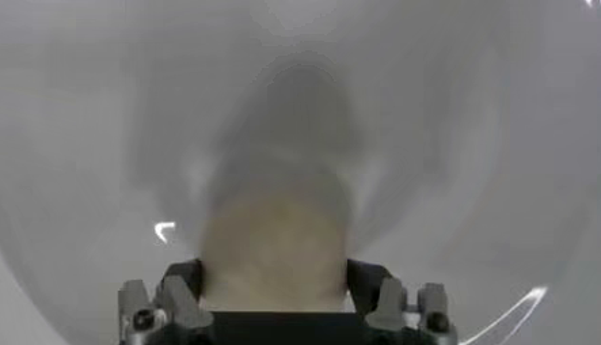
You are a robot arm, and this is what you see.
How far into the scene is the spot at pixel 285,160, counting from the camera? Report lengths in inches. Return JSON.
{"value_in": 9.3}
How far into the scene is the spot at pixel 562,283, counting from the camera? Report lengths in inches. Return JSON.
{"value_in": 10.6}
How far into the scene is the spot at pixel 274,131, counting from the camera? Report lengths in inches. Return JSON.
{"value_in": 9.2}
